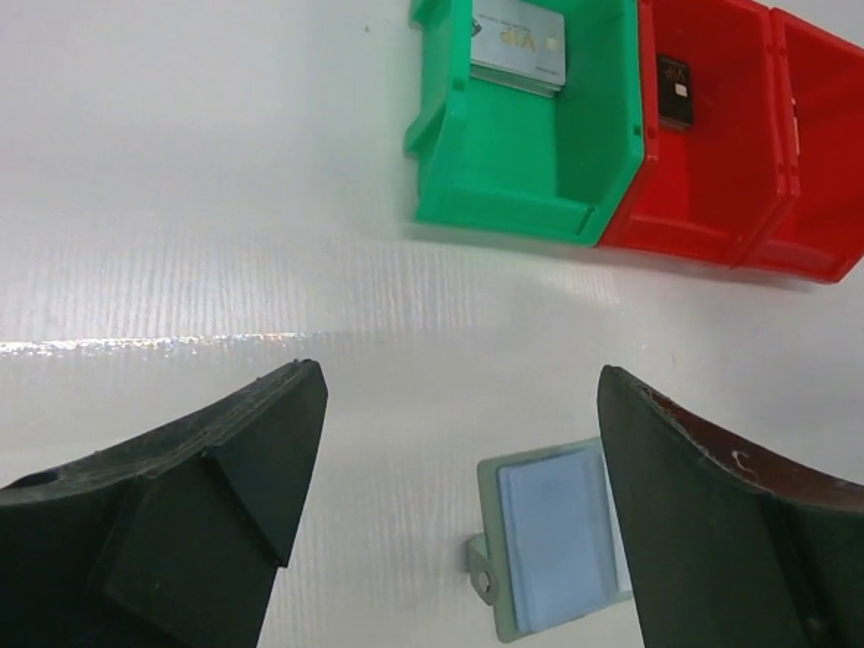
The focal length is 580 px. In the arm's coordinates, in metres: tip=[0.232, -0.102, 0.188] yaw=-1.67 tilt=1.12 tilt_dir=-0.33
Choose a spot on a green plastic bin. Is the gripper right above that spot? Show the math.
Green plastic bin: at (518, 162)
Where the gripper would land: (329, 392)
Offset right in the image ≈ 0.114 m
Offset up in the image ≈ 0.152 m
Image right, in the arm's axes = (cos(yaw), sin(yaw)) = (cos(-1.67), sin(-1.67)) = (-0.099, -0.995)
Image up, in the arm's axes = (-sin(yaw), cos(yaw)) = (0.995, -0.099)
Move = offset right · image right + offset up · image up = 0.114 · (-0.099, -0.995) + 0.152 · (0.995, -0.099) = (0.140, -0.128) m
New position = tip + move = (0.232, -0.102) + (0.140, -0.128) = (0.372, -0.230) m
Distance to move = √(0.140² + (-0.128)²) = 0.190 m
Lined up (within 0.02 m)? 0.190 ≥ 0.02, so no
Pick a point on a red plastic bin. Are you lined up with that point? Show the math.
Red plastic bin: at (711, 184)
Where the gripper would land: (329, 392)
Offset right in the image ≈ 0.265 m
Offset up in the image ≈ 0.158 m
Image right, in the arm's axes = (cos(yaw), sin(yaw)) = (cos(-1.67), sin(-1.67)) = (-0.099, -0.995)
Image up, in the arm's axes = (-sin(yaw), cos(yaw)) = (0.995, -0.099)
Move = offset right · image right + offset up · image up = 0.265 · (-0.099, -0.995) + 0.158 · (0.995, -0.099) = (0.131, -0.279) m
New position = tip + move = (0.232, -0.102) + (0.131, -0.279) = (0.363, -0.381) m
Distance to move = √(0.131² + (-0.279)²) = 0.308 m
Lined up (within 0.02 m)? 0.308 ≥ 0.02, so no
